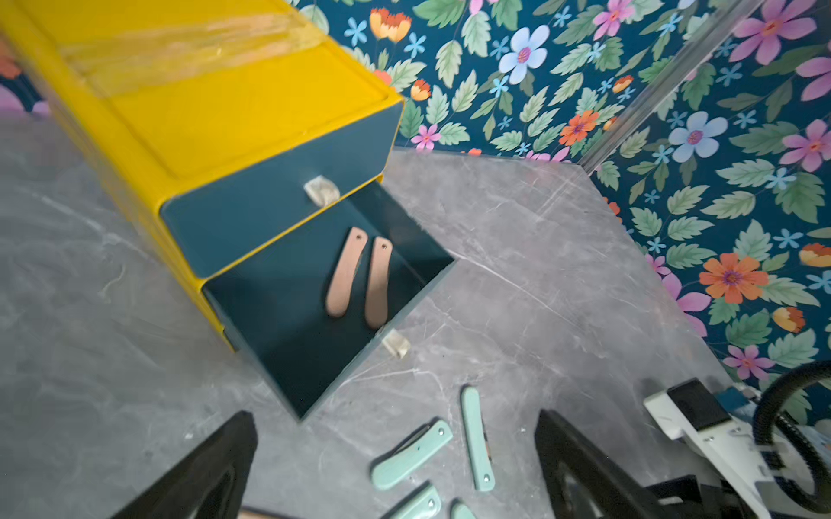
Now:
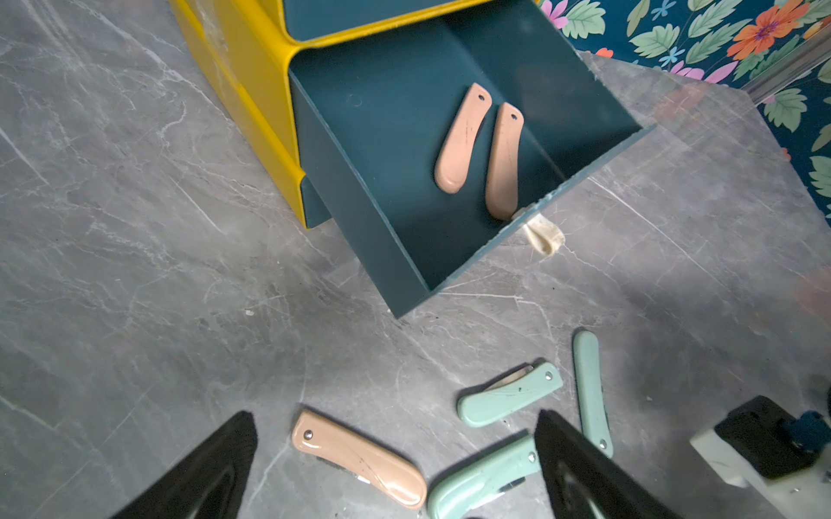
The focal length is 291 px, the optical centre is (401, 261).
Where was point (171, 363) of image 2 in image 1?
[119, 498]
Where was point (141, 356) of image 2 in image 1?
[92, 498]
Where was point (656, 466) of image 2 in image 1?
[531, 484]
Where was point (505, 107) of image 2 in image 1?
[377, 240]
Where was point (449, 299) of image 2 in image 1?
[359, 384]
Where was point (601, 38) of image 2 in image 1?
[469, 143]
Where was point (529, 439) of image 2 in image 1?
[430, 488]
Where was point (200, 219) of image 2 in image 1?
[141, 362]
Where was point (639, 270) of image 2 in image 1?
[510, 325]
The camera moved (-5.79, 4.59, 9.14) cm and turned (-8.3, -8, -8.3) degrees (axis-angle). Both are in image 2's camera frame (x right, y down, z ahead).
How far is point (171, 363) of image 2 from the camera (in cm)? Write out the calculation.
Match in image 1: (119, 498)
Lens distortion: small, but non-square pixels can throw off triangulation
Estimated depth ≈ 19.7 cm
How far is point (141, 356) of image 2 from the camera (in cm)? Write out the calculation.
Match in image 1: (92, 498)
Lens distortion: small, but non-square pixels can throw off triangulation
Estimated depth ≈ 19.5 cm
